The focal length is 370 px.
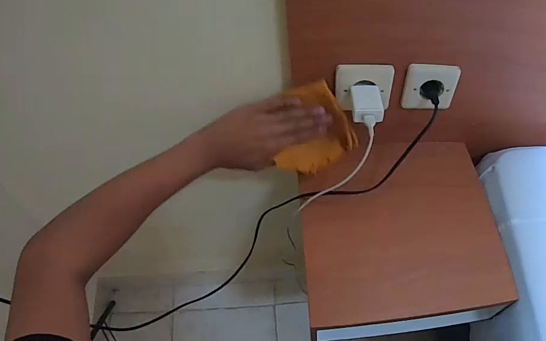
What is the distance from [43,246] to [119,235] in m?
0.10

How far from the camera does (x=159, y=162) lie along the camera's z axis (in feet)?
1.52

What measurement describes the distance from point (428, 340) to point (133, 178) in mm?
708

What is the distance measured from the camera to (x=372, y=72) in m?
0.48

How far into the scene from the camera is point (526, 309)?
0.38 m

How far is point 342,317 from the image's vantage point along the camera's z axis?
1.404 ft

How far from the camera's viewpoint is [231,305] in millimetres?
960

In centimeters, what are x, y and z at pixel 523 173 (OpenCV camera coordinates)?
(41.1, -1.1, 50.8)

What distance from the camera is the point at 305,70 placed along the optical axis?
47.3 centimetres

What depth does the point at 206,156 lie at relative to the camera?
49.9 cm

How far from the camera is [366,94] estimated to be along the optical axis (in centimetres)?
46.9

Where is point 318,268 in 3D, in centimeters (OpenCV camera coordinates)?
(5.8, 12.6, 46.1)

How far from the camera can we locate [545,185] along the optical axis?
19.28 inches

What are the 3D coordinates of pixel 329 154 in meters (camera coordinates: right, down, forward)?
(0.088, -0.025, 0.574)
